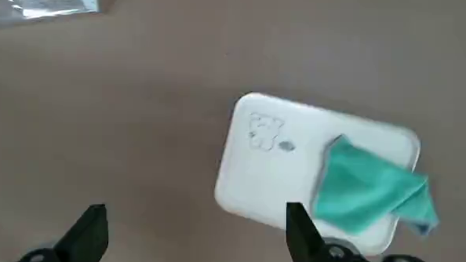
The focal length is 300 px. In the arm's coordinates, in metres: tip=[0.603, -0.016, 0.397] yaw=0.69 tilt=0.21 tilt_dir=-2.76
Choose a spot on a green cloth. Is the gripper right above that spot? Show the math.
Green cloth: at (368, 188)
Going straight down, the gripper lands at: (256, 117)
Gap right in the image: about 0.177 m
Gap up in the image: about -0.105 m
Image right, in the arm's axes = (cos(yaw), sin(yaw)) = (cos(0.69), sin(0.69)) = (0.771, 0.637)
Image up, in the arm's axes = (-sin(yaw), cos(yaw)) = (-0.637, 0.771)
Move = gap right * image right + gap up * image up = 0.177 * (0.771, 0.637) + (-0.105) * (-0.637, 0.771) = (0.203, 0.032) m
New position = tip + move = (0.603, -0.016) + (0.203, 0.032) = (0.806, 0.016) m
Length of the move = sqrt(0.203^2 + 0.032^2) = 0.206 m
Lined up (within 0.02 m)? 0.206 >= 0.02, so no
